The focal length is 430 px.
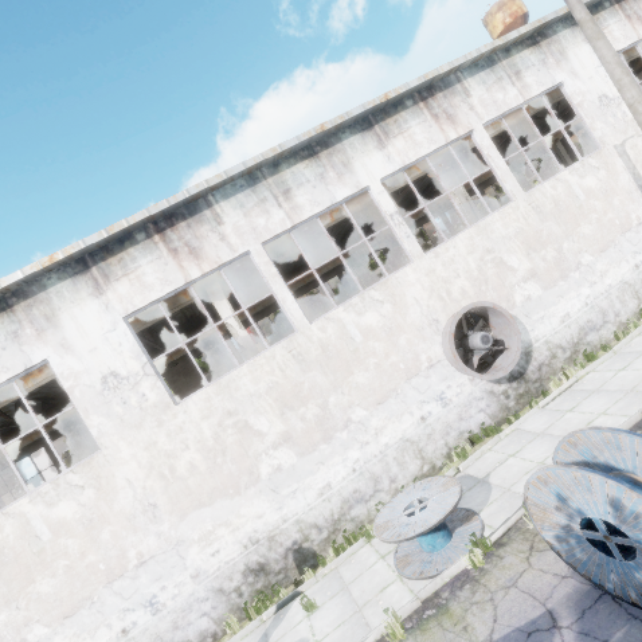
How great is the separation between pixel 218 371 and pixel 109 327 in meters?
24.7

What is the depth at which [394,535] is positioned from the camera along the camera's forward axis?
848 centimetres

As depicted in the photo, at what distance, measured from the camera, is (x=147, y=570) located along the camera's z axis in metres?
10.2

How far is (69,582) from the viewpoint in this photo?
32.1 feet

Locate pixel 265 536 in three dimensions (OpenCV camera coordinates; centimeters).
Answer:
(-143, 547, 1080)

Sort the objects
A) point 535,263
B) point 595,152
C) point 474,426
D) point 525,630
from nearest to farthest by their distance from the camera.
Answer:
point 525,630
point 474,426
point 535,263
point 595,152

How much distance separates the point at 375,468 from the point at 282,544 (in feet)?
10.1

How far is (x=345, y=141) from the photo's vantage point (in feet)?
42.2

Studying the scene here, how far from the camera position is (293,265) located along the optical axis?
97.1 ft

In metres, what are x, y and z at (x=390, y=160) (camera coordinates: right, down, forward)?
(2.07, -4.83, 13.05)

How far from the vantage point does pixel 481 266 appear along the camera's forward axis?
43.1 feet

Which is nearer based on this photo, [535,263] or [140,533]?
[140,533]

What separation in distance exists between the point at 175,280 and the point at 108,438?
428 cm

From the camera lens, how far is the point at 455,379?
1245cm

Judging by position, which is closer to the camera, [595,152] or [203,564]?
[203,564]

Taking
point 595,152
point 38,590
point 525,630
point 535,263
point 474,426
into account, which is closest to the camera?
point 525,630

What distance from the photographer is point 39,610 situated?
9.60m

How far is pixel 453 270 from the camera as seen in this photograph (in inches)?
509

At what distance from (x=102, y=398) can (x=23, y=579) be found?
4.33 metres

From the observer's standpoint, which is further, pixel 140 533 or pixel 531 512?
pixel 140 533

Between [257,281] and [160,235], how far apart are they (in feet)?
53.5

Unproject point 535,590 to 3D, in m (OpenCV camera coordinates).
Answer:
(3.26, 4.11, 6.55)

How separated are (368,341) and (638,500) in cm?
780
